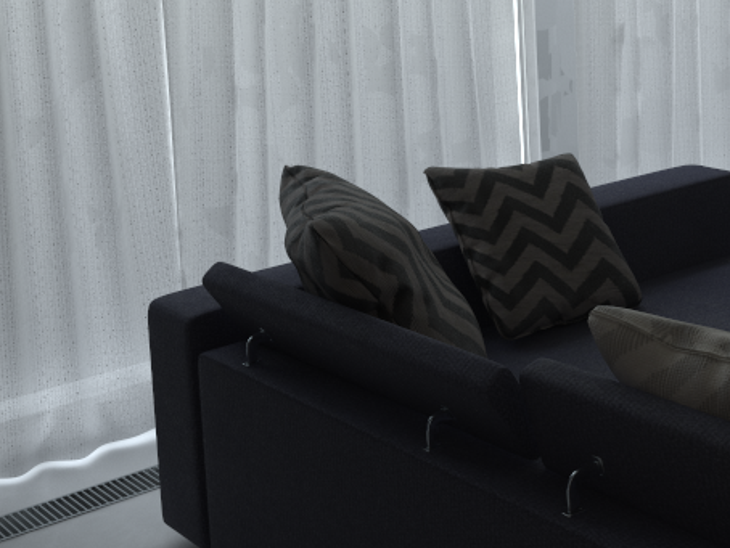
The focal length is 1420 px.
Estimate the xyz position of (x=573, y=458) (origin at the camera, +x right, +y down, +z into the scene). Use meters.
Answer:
(0.29, 0.25, 2.07)

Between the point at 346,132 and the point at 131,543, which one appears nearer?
the point at 131,543

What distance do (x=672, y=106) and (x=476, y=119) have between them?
2.45ft

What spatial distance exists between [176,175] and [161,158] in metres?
0.06

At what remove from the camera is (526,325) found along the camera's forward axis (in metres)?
3.00

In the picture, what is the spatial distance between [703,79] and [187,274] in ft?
6.17

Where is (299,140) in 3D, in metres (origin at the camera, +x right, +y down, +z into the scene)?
(-0.16, -0.33, 3.58)

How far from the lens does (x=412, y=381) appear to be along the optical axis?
2.26 m

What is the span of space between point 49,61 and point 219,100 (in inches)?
17.7

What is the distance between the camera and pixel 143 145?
3.35 metres

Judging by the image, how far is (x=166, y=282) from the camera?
3.46m

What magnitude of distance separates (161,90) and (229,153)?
0.23 metres

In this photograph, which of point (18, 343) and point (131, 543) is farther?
point (18, 343)

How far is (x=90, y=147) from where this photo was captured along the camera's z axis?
3.25 meters

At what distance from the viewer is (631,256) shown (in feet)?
11.3

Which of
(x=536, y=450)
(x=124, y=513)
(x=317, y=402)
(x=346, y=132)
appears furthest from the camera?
(x=346, y=132)

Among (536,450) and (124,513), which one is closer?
(536,450)

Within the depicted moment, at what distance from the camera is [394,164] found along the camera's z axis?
3769mm

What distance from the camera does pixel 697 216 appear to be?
11.7 feet

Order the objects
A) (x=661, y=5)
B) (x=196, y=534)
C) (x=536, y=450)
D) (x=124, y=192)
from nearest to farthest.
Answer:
(x=536, y=450), (x=196, y=534), (x=124, y=192), (x=661, y=5)

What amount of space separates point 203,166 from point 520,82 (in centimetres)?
111

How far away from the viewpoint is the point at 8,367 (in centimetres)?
325

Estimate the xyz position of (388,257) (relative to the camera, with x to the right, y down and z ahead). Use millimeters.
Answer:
(40, -29, 2459)
